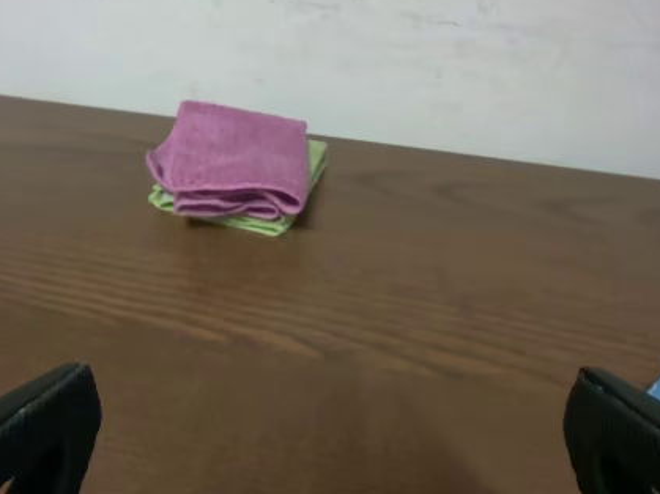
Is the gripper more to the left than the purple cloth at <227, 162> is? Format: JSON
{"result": false}
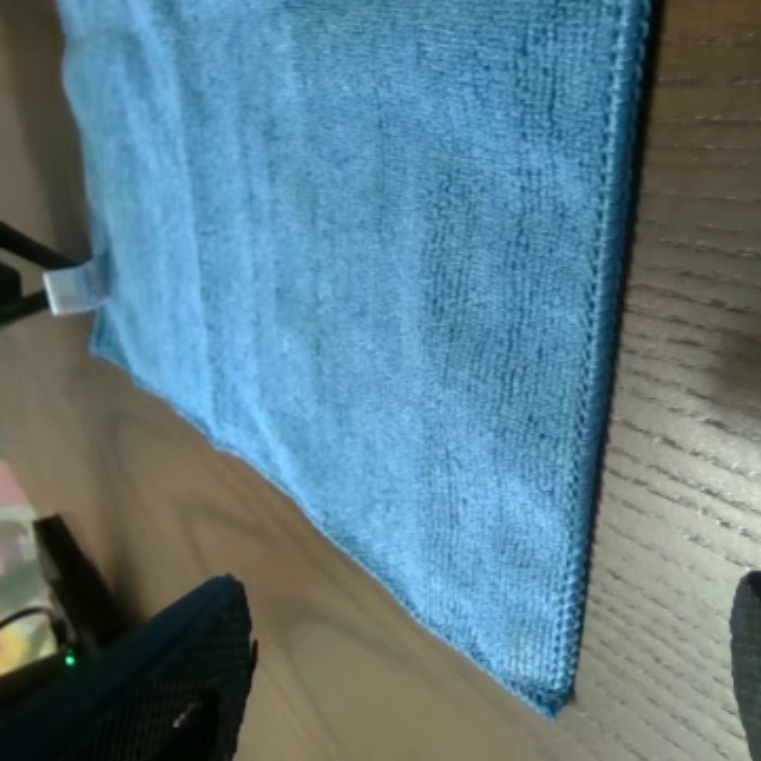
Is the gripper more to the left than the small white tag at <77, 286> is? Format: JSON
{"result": false}
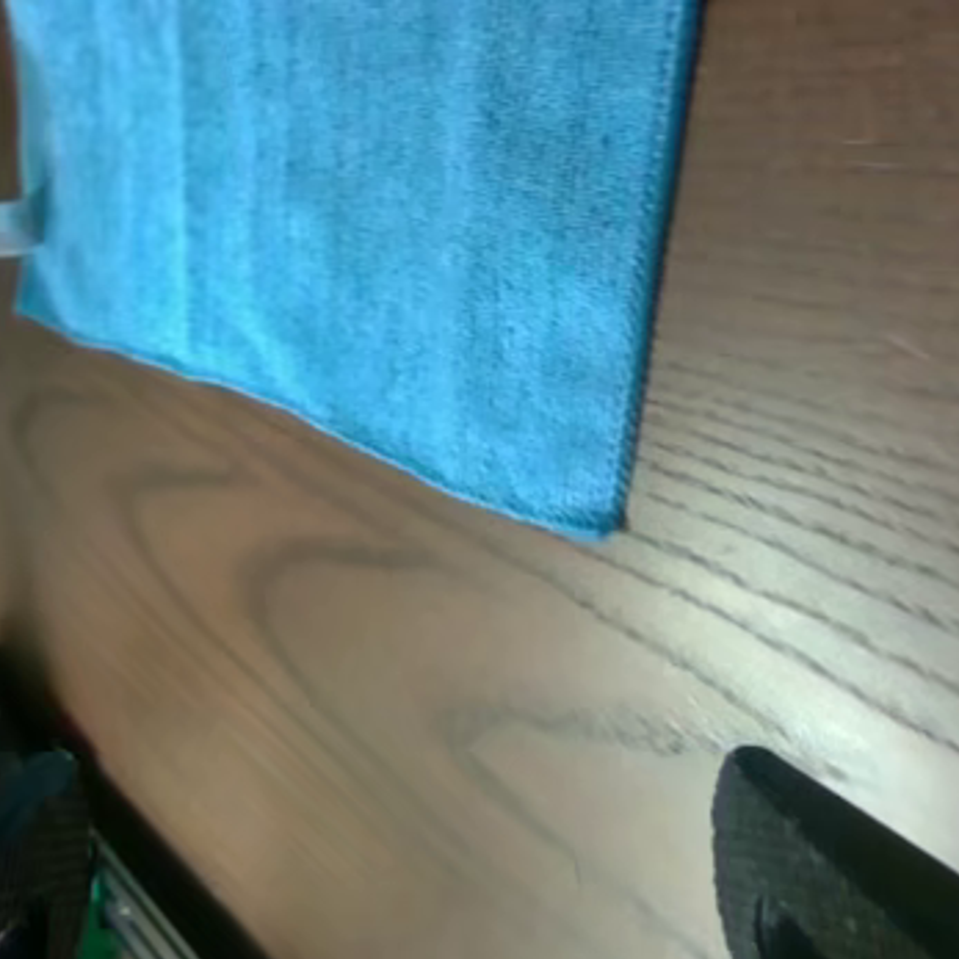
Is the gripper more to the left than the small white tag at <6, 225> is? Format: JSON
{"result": false}
